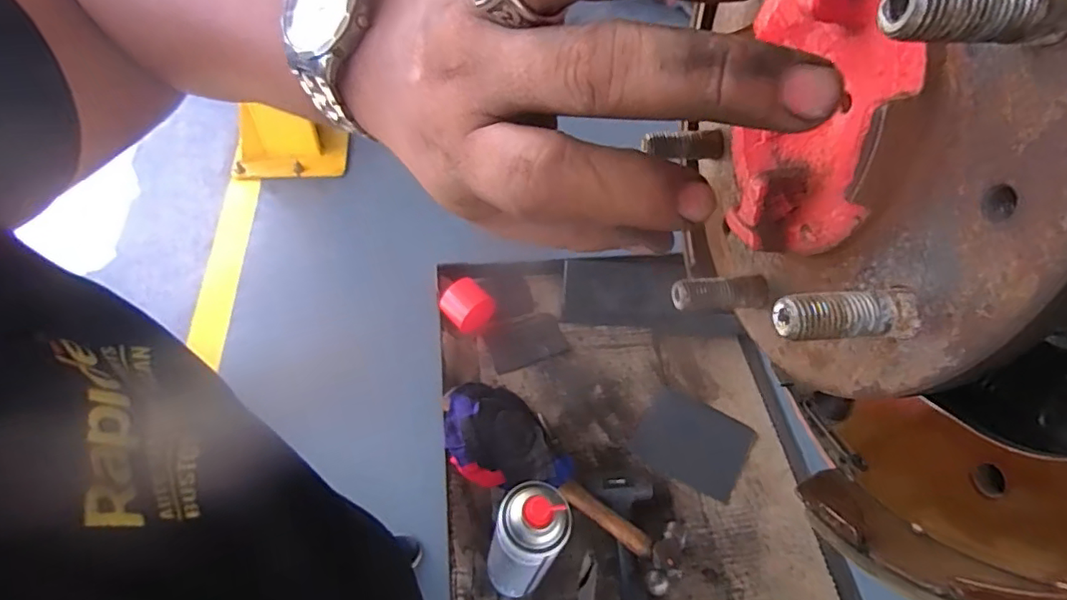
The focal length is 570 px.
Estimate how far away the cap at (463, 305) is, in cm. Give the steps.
Edges: (447, 287), (486, 325)
True size ≈ 7.9 cm
Size in the image = √((486 - 447)² + (325 - 287)²) = 54 px
Distance from the camera = focal length · true size / size in the image = 570 · 7.9 / 54 = 83.4 cm
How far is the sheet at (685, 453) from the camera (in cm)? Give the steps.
Edges: (639, 420), (743, 466)
True size ≈ 15.4 cm
Size in the image = √((743 - 639)² + (466 - 420)²) = 114 px
Distance from the camera = focal length · true size / size in the image = 570 · 15.4 / 114 = 77.0 cm
